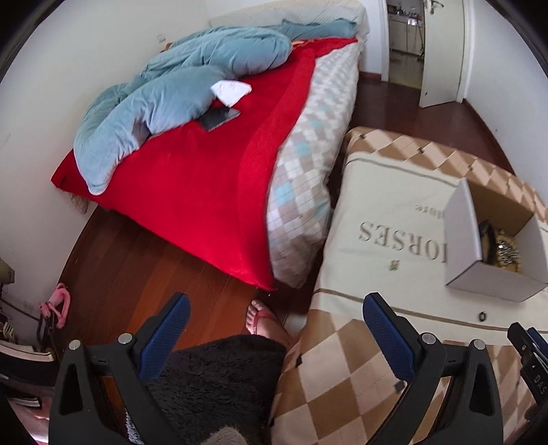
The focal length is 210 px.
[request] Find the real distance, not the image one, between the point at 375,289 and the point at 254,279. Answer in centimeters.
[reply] about 29.6cm
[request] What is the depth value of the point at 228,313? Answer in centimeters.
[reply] about 68.0cm
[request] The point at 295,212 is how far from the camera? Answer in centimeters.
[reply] about 31.6cm
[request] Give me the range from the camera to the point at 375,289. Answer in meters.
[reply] about 0.212m
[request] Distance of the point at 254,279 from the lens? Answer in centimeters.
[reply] about 45.9cm
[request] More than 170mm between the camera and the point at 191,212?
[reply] yes
